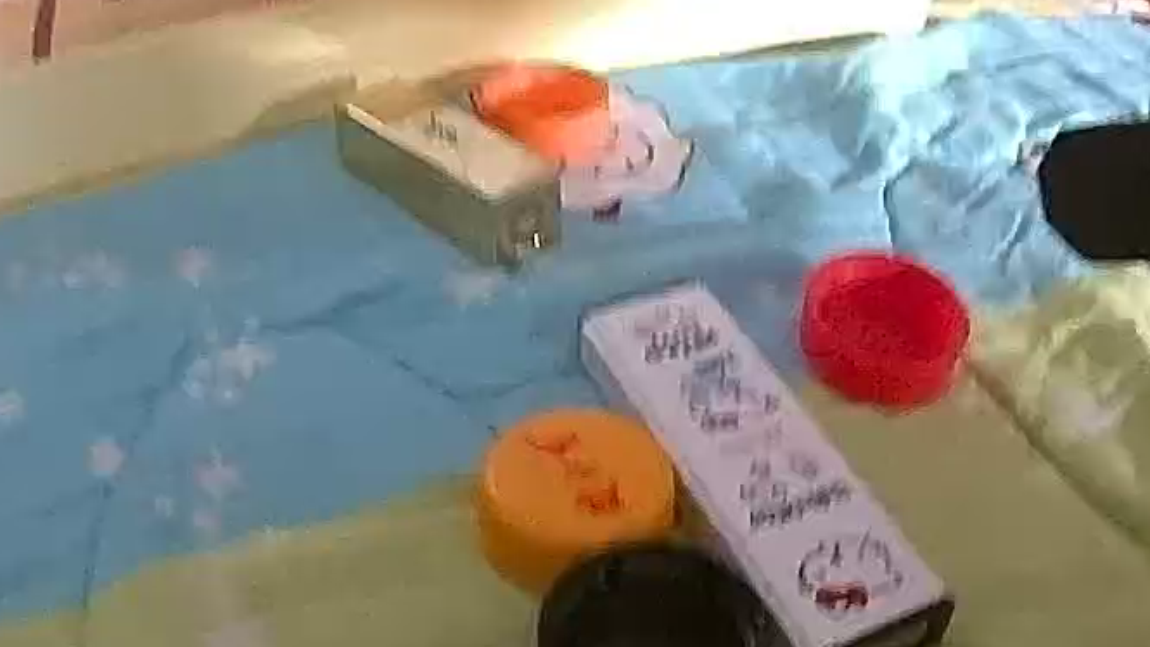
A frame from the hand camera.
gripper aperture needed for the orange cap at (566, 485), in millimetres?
Around 30 mm
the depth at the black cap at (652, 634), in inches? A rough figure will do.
Around 6 in
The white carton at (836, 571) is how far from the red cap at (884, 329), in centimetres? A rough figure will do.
Around 6 cm
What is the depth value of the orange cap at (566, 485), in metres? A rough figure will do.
Around 0.15 m
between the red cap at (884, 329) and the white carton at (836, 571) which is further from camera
The red cap
